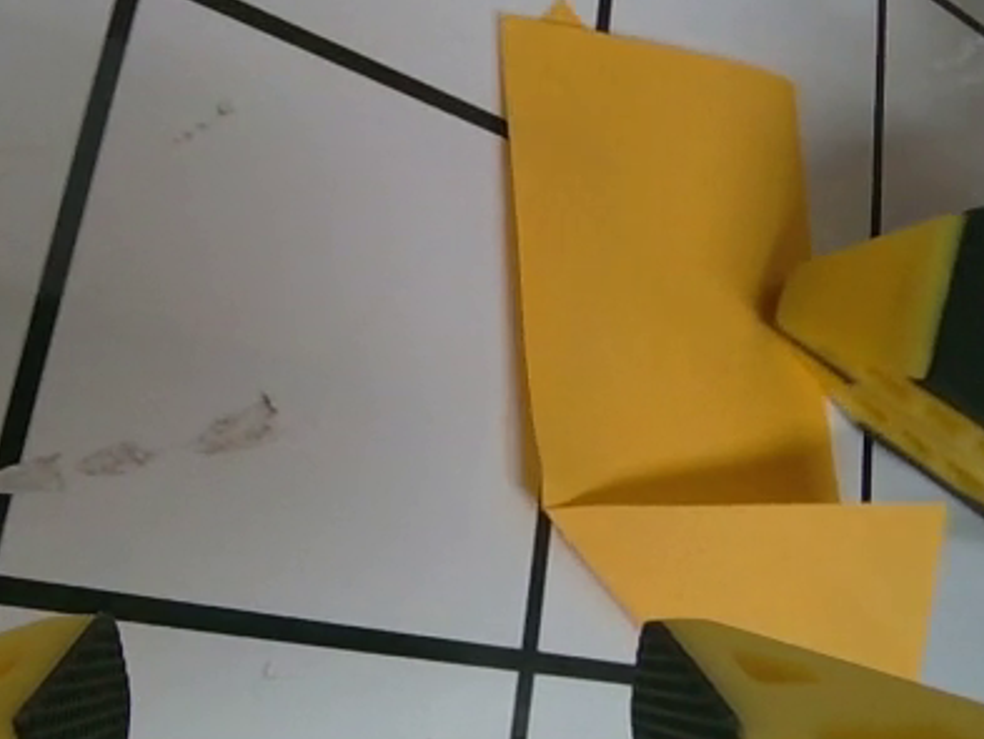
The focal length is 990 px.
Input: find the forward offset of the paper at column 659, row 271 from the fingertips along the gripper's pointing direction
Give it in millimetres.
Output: roughly 128 mm
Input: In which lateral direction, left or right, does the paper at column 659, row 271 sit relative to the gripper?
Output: right
